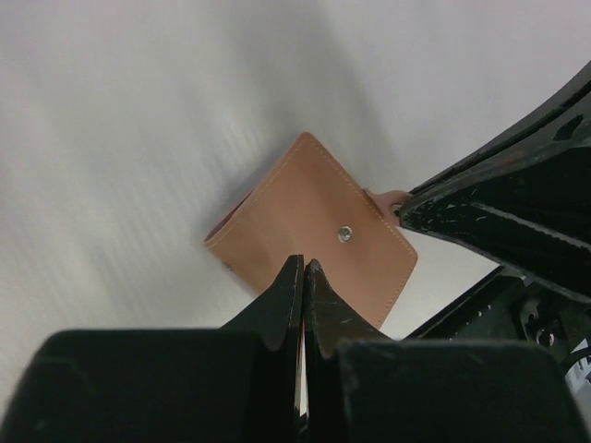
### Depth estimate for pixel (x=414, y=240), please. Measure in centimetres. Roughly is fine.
about 23cm

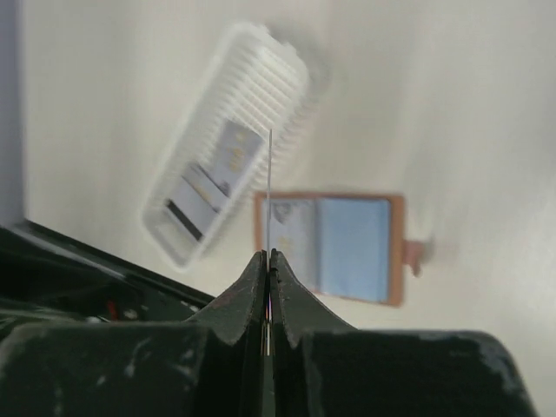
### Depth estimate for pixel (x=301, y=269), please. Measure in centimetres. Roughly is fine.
about 36cm

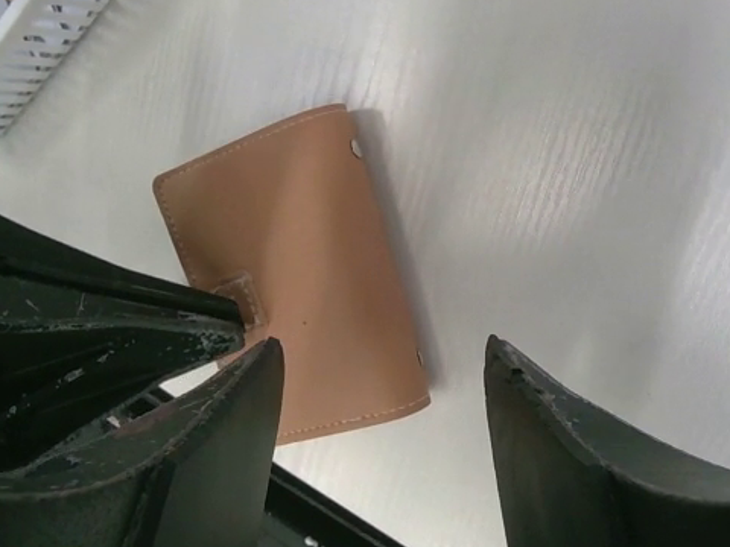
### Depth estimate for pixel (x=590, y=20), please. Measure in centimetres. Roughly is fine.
about 16cm

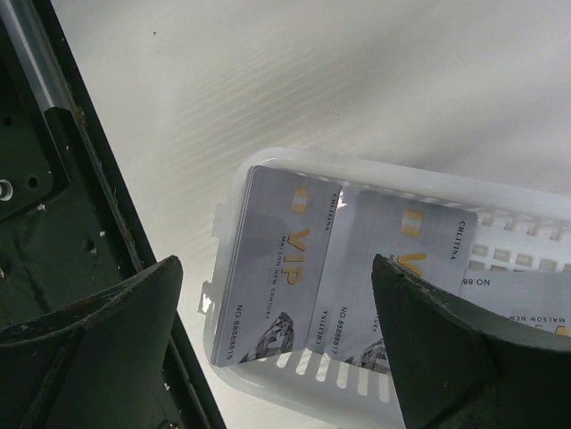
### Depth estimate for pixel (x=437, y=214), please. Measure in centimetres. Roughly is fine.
about 16cm

